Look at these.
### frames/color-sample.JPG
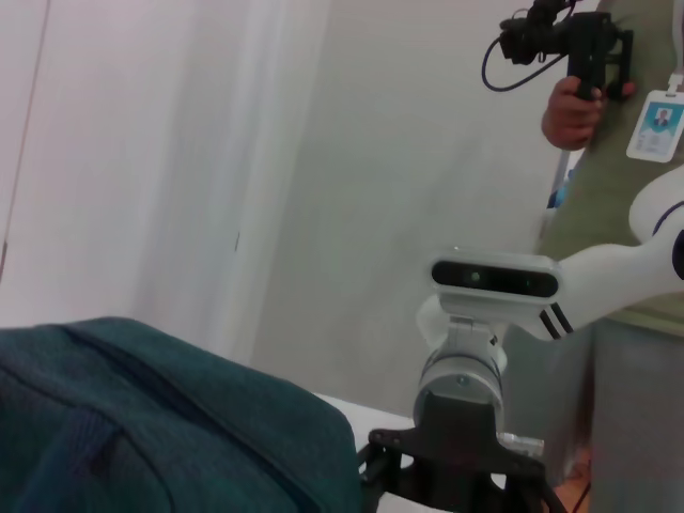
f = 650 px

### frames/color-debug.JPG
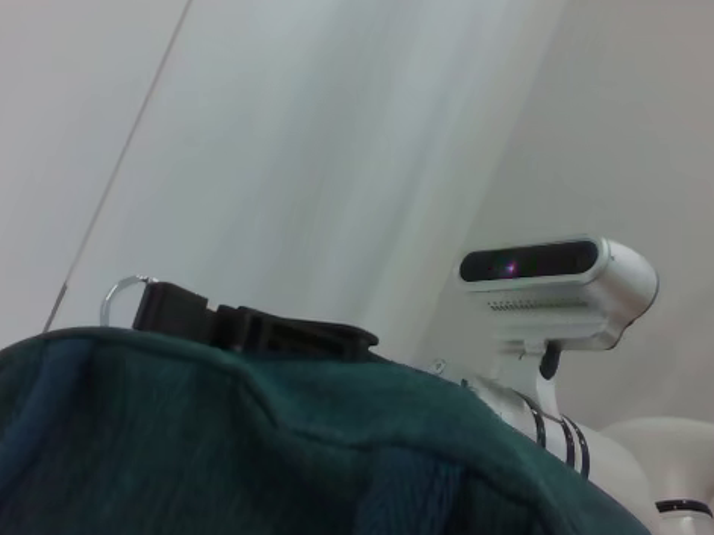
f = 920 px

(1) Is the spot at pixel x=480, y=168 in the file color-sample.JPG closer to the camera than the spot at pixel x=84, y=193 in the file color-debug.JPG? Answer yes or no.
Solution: no
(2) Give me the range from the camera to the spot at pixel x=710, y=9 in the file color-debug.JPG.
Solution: 159.7 cm
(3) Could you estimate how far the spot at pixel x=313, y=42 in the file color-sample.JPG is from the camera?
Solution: 149.8 cm
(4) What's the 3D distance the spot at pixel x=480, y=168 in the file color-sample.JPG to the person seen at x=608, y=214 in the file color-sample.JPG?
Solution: 74.0 cm
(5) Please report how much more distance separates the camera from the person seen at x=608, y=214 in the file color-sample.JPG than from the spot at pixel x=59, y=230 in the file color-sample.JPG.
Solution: 22.8 cm
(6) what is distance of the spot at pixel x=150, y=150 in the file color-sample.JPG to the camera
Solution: 87.7 cm
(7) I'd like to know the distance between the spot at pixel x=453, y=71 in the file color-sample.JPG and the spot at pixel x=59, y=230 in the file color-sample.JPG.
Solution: 118.3 cm
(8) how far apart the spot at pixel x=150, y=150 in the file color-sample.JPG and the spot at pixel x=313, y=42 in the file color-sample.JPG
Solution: 74.0 cm
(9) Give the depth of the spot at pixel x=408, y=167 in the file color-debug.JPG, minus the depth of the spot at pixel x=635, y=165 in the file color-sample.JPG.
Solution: 27.5 cm
